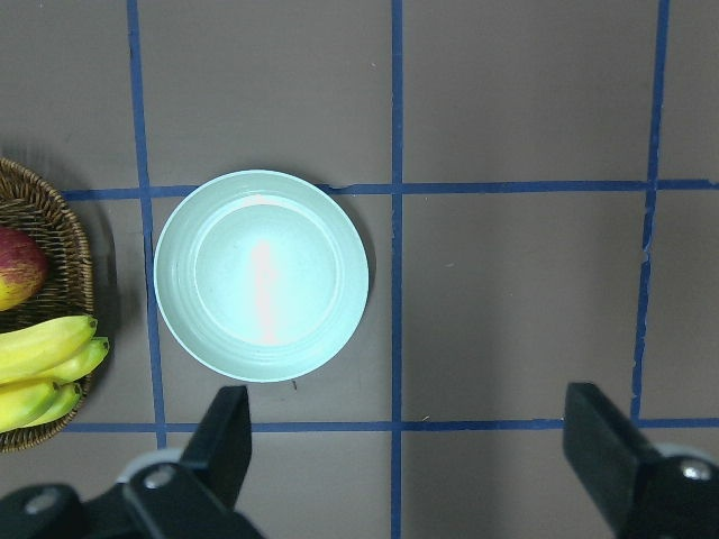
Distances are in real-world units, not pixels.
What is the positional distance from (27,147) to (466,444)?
20.10 inches

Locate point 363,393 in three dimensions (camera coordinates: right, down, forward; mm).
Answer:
(-5, 125, 523)

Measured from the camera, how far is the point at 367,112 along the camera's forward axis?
1.582ft

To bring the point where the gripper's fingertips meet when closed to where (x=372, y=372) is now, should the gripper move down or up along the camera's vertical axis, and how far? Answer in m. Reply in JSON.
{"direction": "down", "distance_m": 0.065}

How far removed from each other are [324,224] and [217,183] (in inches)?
4.00

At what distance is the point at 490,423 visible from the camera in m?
0.527

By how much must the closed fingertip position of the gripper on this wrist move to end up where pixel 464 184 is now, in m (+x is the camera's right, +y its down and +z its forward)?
(0.078, -0.116, 0.332)

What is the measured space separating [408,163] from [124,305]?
307 millimetres

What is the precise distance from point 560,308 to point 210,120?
1.230ft

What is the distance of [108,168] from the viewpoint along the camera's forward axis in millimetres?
491

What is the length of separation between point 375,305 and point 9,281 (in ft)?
1.044

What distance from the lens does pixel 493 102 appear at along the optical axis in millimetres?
480

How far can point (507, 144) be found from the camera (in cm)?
48.6

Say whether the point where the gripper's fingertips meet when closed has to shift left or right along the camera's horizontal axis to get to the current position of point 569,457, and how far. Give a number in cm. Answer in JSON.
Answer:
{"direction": "right", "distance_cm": 4.3}

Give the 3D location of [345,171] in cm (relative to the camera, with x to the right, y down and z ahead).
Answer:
(-2.1, -9.0, 49.0)

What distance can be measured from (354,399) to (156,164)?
0.966 feet

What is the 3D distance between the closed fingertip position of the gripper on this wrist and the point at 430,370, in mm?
369

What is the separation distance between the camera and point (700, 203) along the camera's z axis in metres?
0.494

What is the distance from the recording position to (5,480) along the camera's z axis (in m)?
0.538

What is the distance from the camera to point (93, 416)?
52.7 centimetres

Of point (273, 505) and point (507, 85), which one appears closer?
point (507, 85)

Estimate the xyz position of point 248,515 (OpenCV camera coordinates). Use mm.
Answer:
(-124, 257, 543)

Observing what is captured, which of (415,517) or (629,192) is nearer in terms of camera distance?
(629,192)

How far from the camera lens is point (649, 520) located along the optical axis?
3.16 inches

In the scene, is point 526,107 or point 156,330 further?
point 156,330
